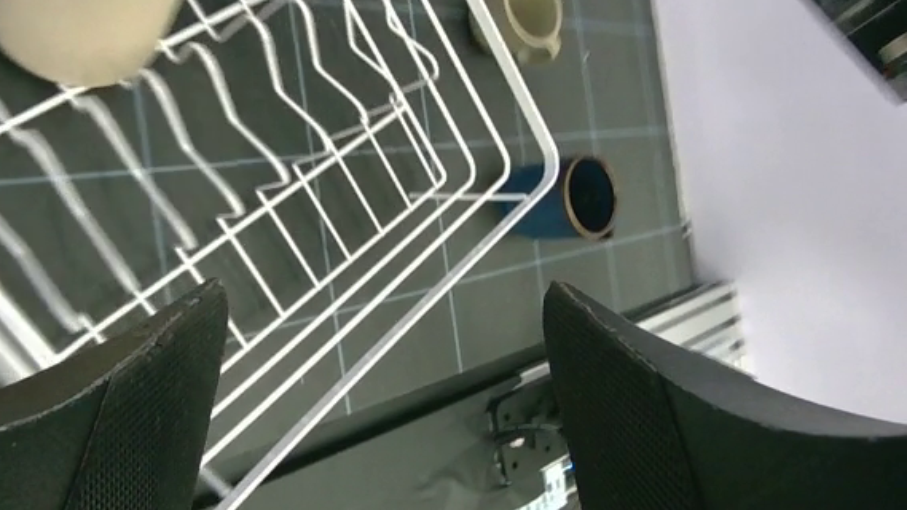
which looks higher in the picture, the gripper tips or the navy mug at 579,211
the navy mug at 579,211
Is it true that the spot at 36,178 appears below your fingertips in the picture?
no
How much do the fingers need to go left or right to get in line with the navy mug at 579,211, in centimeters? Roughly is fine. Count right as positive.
+15
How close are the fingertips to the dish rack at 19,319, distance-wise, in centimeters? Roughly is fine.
26
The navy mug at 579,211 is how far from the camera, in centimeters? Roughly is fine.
51
